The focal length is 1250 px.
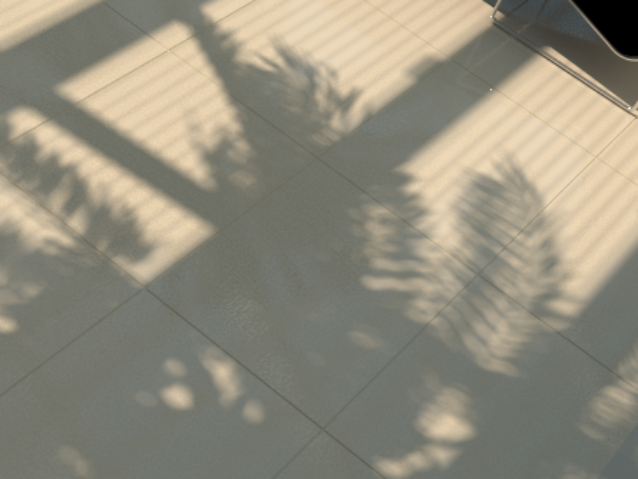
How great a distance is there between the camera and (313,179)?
17.0 feet

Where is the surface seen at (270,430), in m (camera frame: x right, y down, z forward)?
(-0.16, 0.65, 4.19)

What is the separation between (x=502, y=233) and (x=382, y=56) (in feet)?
3.66

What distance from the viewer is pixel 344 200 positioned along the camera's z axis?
514 centimetres

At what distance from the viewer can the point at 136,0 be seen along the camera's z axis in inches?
222

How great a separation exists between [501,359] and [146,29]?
6.91 ft

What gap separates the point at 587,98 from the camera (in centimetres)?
620

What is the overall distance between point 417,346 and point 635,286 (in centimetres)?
115

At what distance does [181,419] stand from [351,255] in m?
1.13

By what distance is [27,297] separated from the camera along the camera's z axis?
14.0ft

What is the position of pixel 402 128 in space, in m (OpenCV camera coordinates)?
(0.35, -0.48, 5.59)

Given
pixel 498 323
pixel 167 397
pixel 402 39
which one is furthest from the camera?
pixel 402 39

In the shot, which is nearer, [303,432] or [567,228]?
[303,432]

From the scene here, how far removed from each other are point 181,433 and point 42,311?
66 centimetres

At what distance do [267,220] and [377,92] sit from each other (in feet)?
3.57

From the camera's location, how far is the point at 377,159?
539cm

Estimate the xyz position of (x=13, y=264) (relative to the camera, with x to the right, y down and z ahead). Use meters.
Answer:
(-1.08, 0.09, 4.34)

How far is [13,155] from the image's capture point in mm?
4712

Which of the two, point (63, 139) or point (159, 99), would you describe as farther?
point (159, 99)

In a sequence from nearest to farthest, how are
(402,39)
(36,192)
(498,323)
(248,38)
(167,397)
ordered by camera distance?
(167,397) < (36,192) < (498,323) < (248,38) < (402,39)

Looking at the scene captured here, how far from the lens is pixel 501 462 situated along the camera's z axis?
443cm

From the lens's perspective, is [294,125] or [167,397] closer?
[167,397]

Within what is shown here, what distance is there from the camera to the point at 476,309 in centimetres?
494
